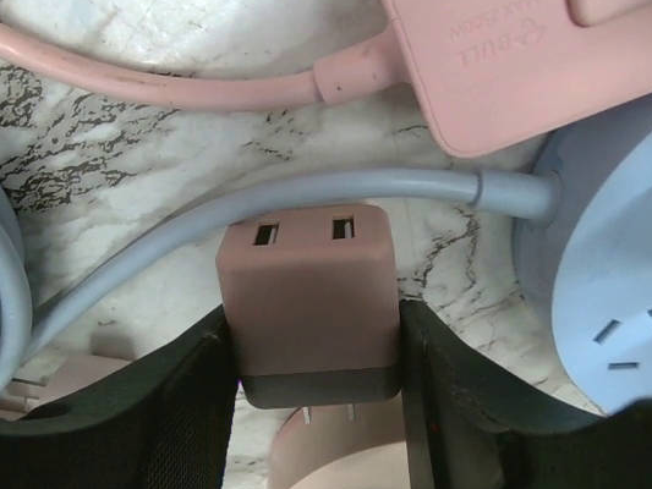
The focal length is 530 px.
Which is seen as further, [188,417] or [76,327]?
[76,327]

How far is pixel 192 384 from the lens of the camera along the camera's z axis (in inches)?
3.69

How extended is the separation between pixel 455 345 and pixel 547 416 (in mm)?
37

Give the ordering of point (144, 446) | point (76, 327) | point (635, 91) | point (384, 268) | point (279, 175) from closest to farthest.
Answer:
point (144, 446) < point (635, 91) < point (384, 268) < point (279, 175) < point (76, 327)

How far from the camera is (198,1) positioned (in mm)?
115

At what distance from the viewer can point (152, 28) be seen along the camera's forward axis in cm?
11.8

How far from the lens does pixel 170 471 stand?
0.081m

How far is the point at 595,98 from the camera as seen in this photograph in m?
0.096

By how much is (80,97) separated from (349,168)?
0.217 feet

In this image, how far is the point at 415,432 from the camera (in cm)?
11.0

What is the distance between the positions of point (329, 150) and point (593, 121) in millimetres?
61

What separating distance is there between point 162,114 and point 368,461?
0.357 ft

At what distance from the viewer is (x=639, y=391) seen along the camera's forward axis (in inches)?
5.29

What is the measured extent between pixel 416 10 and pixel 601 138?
50mm

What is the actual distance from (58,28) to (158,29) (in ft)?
0.073

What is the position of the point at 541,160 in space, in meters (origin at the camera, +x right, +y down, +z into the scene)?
(0.053, -0.020, 0.127)

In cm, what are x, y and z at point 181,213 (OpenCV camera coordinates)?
(-3.8, -0.8, 14.1)

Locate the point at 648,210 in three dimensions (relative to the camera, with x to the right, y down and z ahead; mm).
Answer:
(67, -7, 107)

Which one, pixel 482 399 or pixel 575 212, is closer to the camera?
pixel 482 399

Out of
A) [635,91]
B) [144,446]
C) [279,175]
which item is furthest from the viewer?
[279,175]

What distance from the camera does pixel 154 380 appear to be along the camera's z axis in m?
0.088

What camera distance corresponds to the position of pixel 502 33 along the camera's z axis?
0.091 metres
